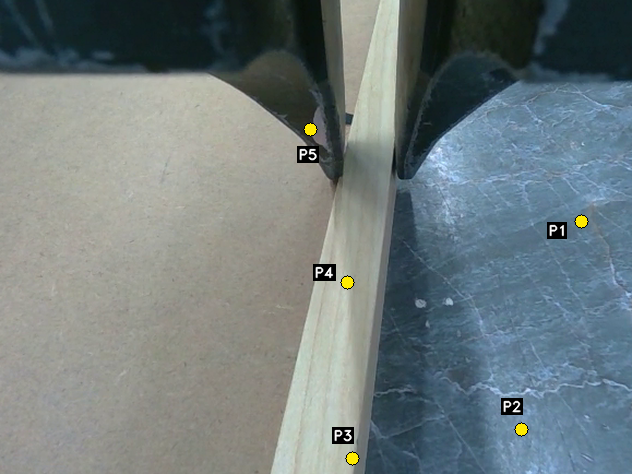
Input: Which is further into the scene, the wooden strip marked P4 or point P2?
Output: the wooden strip marked P4
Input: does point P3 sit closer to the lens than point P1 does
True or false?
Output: true
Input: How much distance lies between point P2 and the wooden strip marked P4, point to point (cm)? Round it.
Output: 5 centimetres
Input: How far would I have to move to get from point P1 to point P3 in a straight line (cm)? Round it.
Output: 9 centimetres
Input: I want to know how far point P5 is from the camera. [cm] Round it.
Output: 10 centimetres
